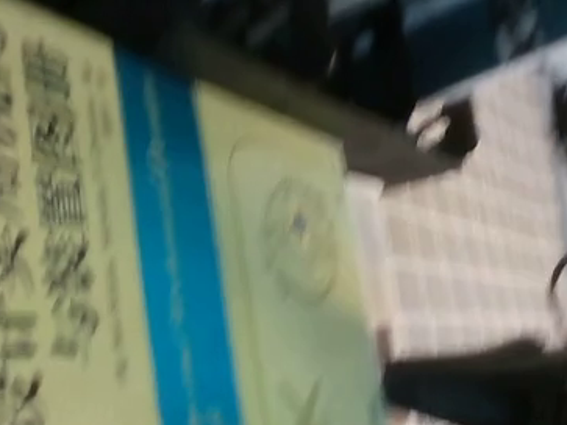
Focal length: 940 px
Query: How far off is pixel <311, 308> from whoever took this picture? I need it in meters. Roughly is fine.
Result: 0.37 meters
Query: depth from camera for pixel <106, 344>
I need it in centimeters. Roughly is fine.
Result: 27 centimeters
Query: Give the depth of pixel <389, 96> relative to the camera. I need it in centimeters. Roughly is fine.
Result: 48 centimeters
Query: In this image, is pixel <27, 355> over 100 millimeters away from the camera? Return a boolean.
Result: True
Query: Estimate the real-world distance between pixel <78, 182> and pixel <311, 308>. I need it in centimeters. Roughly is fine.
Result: 12 centimeters
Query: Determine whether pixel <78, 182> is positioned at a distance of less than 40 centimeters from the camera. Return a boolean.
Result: True
